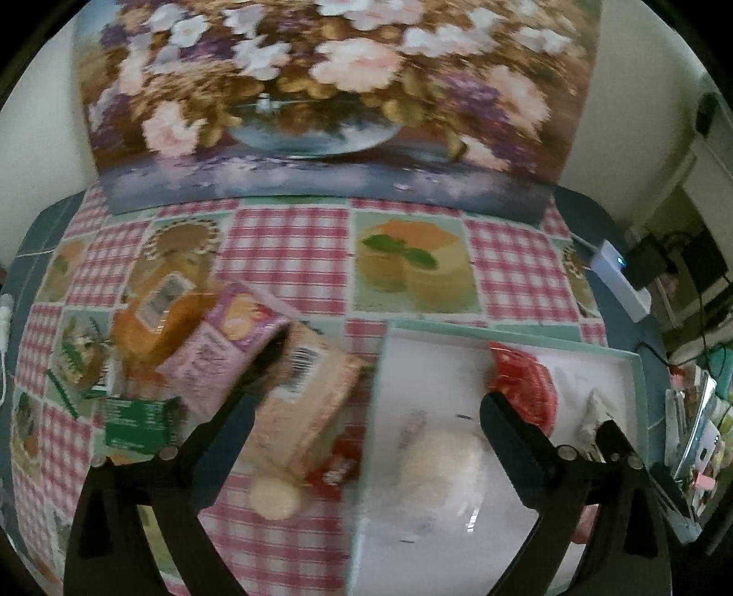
Tell me the distance from the camera to the loose round biscuit located at (275, 496).
132 mm.
Tell me the distance from the camera to the pink box located at (219, 347).
168 mm.
Tell me the distance from the camera to the beige packet located at (315, 399).
161 mm.
Tell me the distance from the camera to the floral painting located at (321, 91).
192 mm.
Tell me the distance from the camera to the orange packet located at (150, 329).
162 mm.
